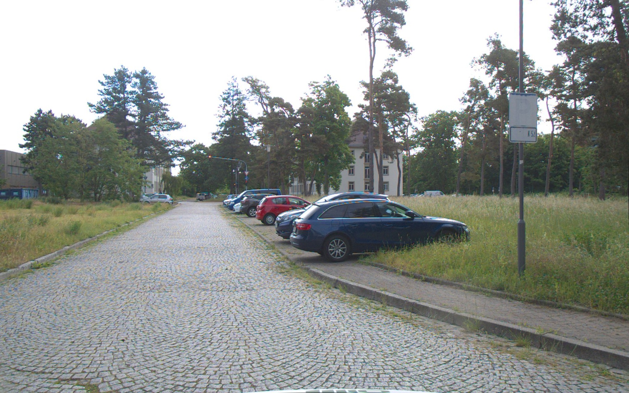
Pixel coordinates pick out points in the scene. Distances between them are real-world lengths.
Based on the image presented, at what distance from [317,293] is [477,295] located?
2.57m

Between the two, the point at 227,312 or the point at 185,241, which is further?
the point at 185,241

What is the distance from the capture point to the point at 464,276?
8.97 m

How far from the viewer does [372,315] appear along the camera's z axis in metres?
7.05

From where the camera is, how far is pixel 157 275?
1058cm

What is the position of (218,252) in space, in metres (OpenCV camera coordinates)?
(-2.88, 1.59, 15.03)

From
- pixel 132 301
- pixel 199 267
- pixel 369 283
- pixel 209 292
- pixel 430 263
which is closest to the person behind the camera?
pixel 132 301

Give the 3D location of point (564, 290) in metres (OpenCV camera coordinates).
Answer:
(3.41, 1.29, 7.37)

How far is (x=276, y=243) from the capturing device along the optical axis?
17941 mm

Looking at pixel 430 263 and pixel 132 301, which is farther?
pixel 430 263

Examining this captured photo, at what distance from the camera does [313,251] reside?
498 inches

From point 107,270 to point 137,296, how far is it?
3.51 m

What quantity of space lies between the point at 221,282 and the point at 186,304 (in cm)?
198

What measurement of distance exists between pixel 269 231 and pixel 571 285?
55.3ft

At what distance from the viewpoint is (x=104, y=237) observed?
68.6 feet

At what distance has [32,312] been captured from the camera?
7225mm

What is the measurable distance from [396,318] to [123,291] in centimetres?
475

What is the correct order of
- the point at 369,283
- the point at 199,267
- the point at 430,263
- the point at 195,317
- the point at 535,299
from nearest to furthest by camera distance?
1. the point at 195,317
2. the point at 535,299
3. the point at 369,283
4. the point at 430,263
5. the point at 199,267

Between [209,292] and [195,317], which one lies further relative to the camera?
[209,292]

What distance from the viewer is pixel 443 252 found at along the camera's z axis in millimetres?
10434

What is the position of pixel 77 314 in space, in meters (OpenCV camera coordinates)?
(-3.28, 1.57, 7.18)

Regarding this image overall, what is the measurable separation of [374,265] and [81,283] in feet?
19.4

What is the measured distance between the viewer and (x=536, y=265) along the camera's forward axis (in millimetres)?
8225
